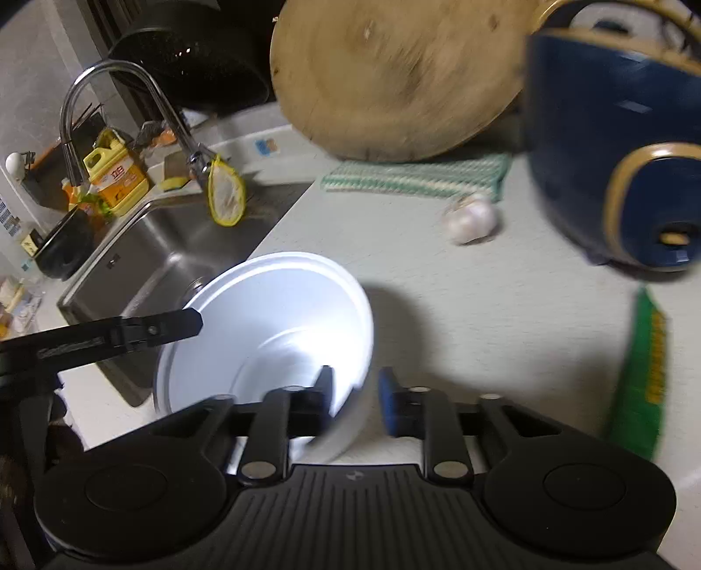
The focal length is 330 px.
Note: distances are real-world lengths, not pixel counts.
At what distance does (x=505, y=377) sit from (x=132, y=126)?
1.196 meters

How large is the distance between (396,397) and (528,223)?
10.45 inches

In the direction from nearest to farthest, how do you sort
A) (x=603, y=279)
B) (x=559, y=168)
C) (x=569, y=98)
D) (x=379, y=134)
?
(x=569, y=98) → (x=559, y=168) → (x=603, y=279) → (x=379, y=134)

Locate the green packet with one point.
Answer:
[644, 368]

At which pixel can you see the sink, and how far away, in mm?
[144, 263], 804 mm

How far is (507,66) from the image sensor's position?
244 millimetres

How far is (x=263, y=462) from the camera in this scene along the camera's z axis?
59 mm

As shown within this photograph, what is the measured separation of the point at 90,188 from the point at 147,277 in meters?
0.355

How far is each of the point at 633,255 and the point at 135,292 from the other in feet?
3.419

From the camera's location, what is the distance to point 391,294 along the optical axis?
0.280 meters

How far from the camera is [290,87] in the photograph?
1.358 ft

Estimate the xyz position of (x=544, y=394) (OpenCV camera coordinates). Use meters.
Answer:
(0.125, 0.064, 0.185)

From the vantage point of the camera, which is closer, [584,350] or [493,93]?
[584,350]

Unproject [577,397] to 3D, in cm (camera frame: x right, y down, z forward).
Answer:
(14.8, 6.6, 17.4)

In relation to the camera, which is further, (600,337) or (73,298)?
(73,298)

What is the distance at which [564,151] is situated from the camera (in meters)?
0.177

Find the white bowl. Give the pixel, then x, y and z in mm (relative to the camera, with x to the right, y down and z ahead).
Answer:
(271,325), at (-59, 19, 225)

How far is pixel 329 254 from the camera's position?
34.0cm

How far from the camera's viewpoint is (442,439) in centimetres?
6.8

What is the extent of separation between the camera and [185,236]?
0.818 metres

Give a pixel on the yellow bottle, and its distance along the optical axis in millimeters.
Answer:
(115,176), 716 millimeters
